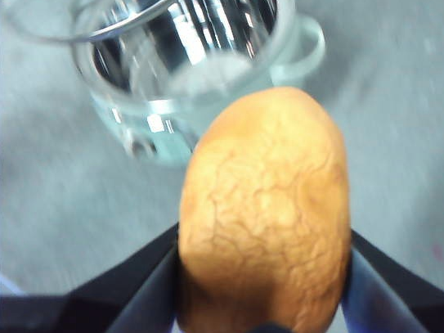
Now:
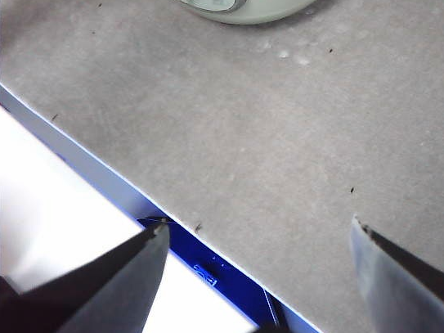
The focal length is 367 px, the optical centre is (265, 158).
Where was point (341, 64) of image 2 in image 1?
hidden
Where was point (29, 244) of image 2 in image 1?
out of view
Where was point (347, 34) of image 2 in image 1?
hidden
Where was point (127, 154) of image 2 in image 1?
hidden
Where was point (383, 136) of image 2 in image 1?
hidden
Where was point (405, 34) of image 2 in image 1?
[366, 158]
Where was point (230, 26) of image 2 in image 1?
hidden
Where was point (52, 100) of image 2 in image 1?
[21, 261]
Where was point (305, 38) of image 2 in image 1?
hidden
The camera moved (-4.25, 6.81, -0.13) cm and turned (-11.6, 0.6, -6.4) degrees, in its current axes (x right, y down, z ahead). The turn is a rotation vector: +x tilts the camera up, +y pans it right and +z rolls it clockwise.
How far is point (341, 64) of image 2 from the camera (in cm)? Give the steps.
Match in image 1: hidden, so can't triangulate
Estimated depth: about 41.8 cm
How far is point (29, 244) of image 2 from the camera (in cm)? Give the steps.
Match in image 1: out of view, so can't triangulate
Estimated depth: about 38.3 cm
